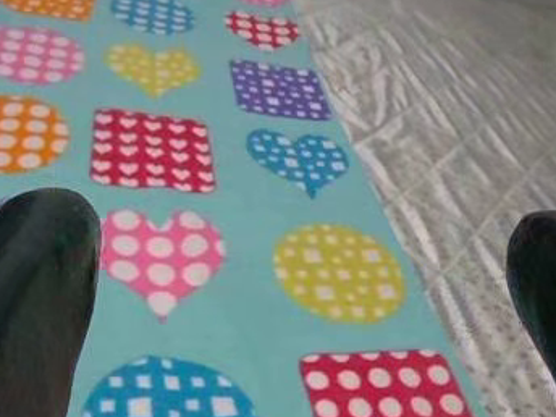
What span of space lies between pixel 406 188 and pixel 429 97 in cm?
26.8

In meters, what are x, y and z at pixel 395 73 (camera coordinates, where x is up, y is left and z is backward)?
(0.217, -0.188, -1.051)

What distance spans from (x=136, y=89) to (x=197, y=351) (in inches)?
15.83

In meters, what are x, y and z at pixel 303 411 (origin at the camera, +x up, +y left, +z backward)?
(-0.159, -0.020, -0.519)

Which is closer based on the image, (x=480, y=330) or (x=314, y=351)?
(x=314, y=351)

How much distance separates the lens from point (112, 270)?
587 millimetres

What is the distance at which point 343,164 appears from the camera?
80.9 centimetres

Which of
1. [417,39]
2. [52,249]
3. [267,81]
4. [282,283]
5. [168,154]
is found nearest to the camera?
[52,249]

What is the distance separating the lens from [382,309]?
0.627 metres

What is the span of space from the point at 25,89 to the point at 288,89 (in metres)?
0.351

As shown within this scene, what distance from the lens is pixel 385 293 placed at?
647 millimetres

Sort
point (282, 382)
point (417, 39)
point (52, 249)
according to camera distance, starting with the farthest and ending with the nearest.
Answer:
point (417, 39) → point (282, 382) → point (52, 249)

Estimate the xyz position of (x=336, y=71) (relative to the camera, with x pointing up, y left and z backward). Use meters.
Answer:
(0.209, -0.090, -1.001)

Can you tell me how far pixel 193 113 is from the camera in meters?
0.812

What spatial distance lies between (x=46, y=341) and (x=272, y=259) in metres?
0.571

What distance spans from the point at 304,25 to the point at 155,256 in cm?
63.6

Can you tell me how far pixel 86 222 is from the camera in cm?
9.4

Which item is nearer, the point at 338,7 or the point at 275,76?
the point at 275,76

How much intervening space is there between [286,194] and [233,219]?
0.268ft

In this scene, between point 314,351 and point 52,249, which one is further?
point 314,351

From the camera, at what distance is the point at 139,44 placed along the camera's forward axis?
2.966 ft

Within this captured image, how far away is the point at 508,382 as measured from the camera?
1.954 ft

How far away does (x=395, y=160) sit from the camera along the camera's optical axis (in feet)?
2.769
